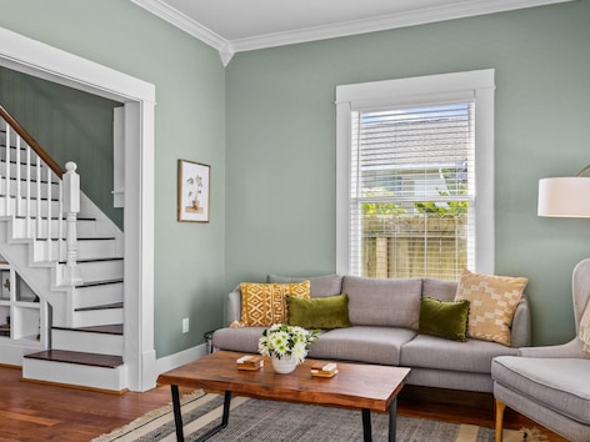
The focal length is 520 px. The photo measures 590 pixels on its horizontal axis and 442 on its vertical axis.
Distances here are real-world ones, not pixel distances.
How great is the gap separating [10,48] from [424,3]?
112 inches

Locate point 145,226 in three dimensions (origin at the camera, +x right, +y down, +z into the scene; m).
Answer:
(-1.12, 0.04, 4.02)

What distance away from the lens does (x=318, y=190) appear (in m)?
4.58

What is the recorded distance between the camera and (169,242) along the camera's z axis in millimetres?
4304

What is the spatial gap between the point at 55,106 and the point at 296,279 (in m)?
3.02

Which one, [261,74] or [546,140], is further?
[261,74]

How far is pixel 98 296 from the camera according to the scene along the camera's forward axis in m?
4.37

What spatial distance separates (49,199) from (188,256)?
1.18m

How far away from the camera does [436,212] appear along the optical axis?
415cm

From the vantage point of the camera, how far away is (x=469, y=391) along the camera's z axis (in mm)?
3429

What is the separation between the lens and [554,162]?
3.74 metres

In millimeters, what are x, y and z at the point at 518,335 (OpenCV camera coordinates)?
(1475, 756, 3356)

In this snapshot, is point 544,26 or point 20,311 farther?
point 20,311

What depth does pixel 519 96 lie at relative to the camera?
3867 mm

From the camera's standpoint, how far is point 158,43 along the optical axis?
4.21 m

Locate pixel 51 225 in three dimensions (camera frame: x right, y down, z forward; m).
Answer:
(-2.00, 0.04, 4.45)

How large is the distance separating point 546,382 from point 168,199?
306cm

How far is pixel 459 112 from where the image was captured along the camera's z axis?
4076 millimetres

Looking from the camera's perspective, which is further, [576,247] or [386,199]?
[386,199]

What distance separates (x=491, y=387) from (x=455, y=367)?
0.81 ft

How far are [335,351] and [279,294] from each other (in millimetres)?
772
